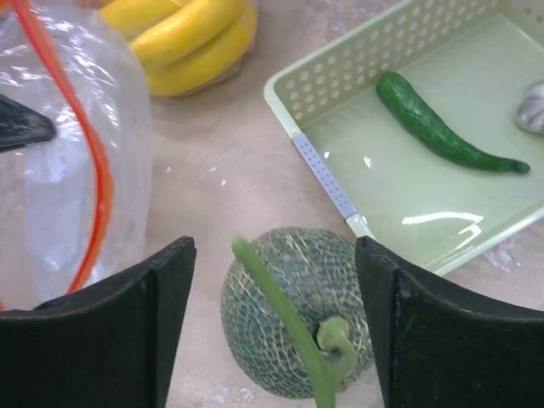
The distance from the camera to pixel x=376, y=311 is twelve centimetres.
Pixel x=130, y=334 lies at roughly nine centimetres from the camera.
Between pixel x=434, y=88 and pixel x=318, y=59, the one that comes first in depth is pixel x=318, y=59.
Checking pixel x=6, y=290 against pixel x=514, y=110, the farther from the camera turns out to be pixel x=6, y=290.
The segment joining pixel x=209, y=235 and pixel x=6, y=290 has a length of twenty-five centimetres.
